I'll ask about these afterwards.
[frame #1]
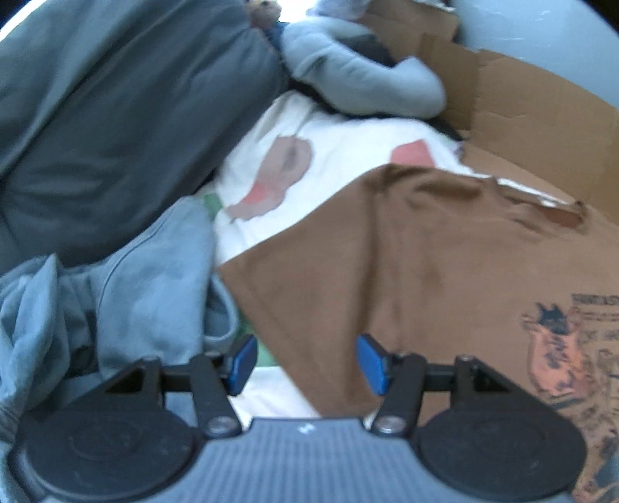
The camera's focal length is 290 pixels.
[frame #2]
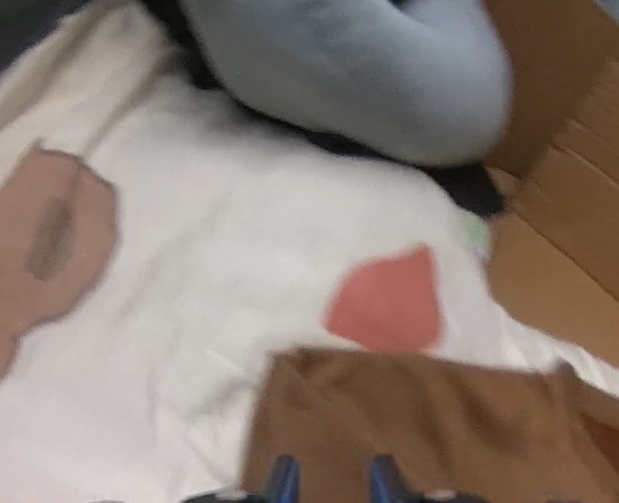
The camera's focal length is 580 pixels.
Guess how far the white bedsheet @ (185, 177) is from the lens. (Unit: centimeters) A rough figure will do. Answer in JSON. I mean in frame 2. {"value_cm": 26}
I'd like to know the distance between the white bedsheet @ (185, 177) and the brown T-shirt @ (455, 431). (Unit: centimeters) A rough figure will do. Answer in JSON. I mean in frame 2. {"value_cm": 18}
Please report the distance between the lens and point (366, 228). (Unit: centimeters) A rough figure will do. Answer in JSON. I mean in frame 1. {"value_cm": 28}
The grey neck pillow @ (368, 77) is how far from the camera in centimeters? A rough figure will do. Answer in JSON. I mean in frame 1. {"value_cm": 32}
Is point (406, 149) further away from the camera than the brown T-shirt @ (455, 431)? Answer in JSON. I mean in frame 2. {"value": true}
